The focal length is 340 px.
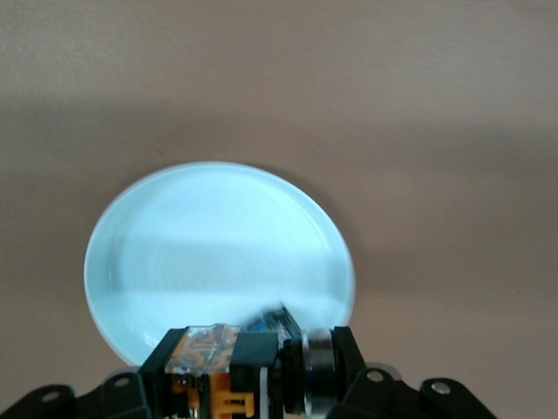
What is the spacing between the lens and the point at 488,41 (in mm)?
205

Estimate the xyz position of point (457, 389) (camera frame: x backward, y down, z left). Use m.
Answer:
(-0.101, 0.053, -0.053)

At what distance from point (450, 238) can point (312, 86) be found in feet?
0.489

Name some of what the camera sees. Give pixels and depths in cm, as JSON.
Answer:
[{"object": "orange switch", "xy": [214, 380], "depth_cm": 11.4}]

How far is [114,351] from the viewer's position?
27.0cm

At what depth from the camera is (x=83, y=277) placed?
0.247 m

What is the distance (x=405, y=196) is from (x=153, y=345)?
0.720 ft

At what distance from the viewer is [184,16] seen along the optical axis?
194 millimetres

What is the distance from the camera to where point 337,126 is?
0.218m

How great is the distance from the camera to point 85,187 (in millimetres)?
224

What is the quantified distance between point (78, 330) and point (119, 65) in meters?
0.200

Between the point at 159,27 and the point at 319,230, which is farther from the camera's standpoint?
the point at 319,230

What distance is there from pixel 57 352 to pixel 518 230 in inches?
14.56

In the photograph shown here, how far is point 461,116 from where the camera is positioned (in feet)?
0.720

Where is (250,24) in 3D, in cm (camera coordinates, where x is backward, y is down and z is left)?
(-19.7, -11.0, 1.8)

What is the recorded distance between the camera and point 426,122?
22.0 cm

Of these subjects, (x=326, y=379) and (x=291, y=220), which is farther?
(x=291, y=220)
